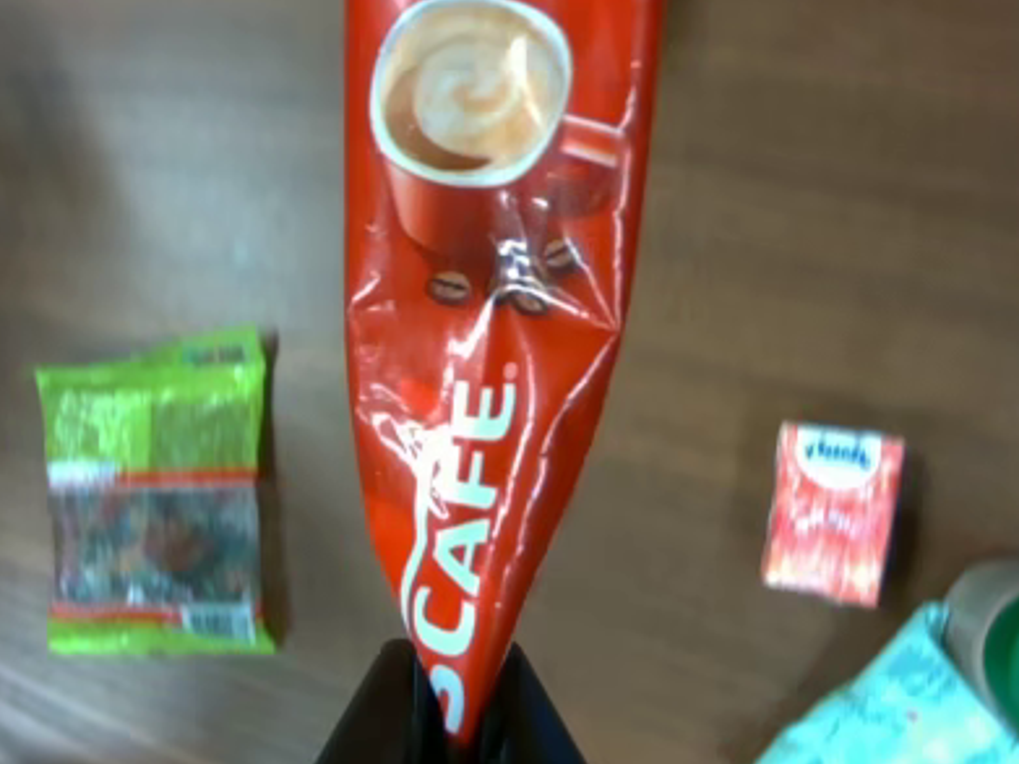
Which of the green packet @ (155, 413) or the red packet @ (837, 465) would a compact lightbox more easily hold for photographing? the red packet
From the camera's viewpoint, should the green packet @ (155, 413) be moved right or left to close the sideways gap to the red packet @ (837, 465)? right
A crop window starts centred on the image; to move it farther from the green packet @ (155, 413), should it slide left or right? right
